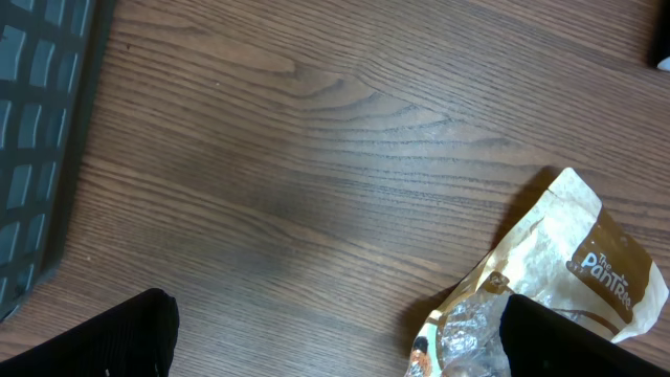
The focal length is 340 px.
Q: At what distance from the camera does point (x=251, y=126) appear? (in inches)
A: 10.8 inches
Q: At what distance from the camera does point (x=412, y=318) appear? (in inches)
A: 11.7 inches
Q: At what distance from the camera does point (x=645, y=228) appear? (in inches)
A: 11.7 inches
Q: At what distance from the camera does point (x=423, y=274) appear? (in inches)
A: 11.6 inches
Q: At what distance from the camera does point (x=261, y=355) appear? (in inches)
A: 11.7 inches
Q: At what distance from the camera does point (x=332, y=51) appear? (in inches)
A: 10.6 inches
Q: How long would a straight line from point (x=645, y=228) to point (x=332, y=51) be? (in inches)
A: 12.3 inches
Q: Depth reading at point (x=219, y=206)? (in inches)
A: 11.0 inches
